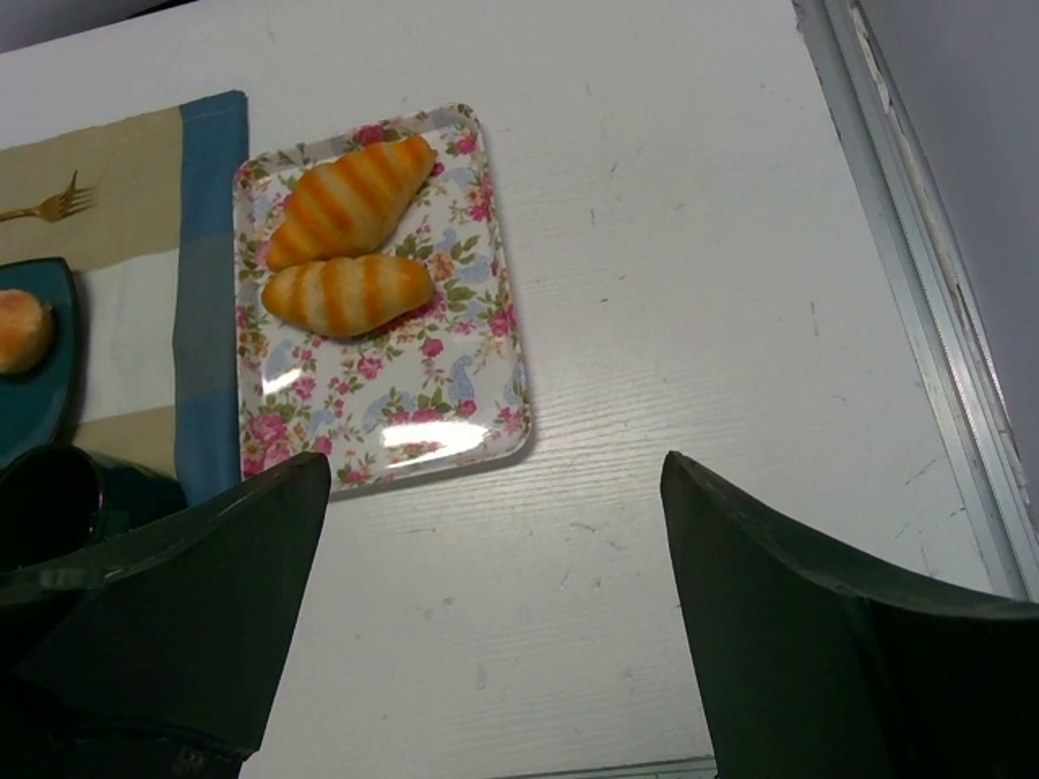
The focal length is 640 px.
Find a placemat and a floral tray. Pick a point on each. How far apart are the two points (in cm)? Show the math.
Placemat: pixel (146, 255), depth ≈ 53.5 cm
Floral tray: pixel (419, 396), depth ≈ 45.9 cm
Gap in the image plane ≈ 27.3 cm
Depth gap = 53.5 - 45.9 = 7.6 cm
Distance = √(gap in the image plane² + depth gap²) = √(27.3² + 7.6²) = 28.3 cm
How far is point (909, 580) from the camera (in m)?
0.080
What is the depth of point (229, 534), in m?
0.099
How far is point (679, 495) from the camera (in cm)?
13.9
